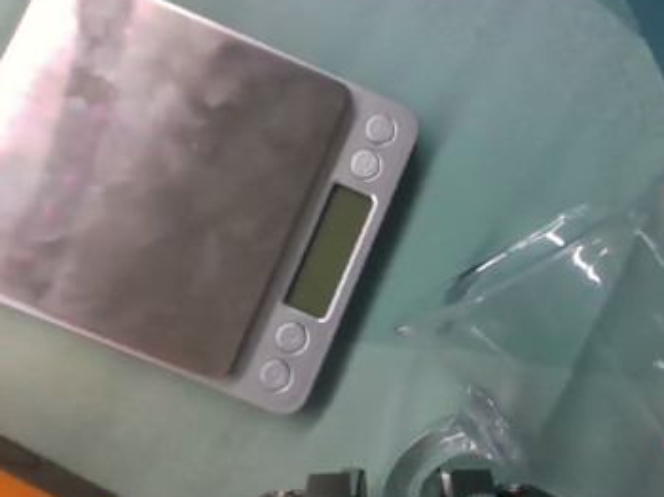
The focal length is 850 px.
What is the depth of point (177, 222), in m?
0.260
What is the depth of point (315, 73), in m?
0.270
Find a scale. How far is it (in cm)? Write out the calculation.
Location: (158, 207)
Endpoints: (101, 340), (232, 33)
Apparent size = √((232 - 101)² + (340 - 33)²) = 334 px
Actual size ≈ 10.2 cm
Depth = focal length × actual size / apparent size = 850 × 10.2 / 334 = 26.0 cm
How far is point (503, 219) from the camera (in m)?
0.287
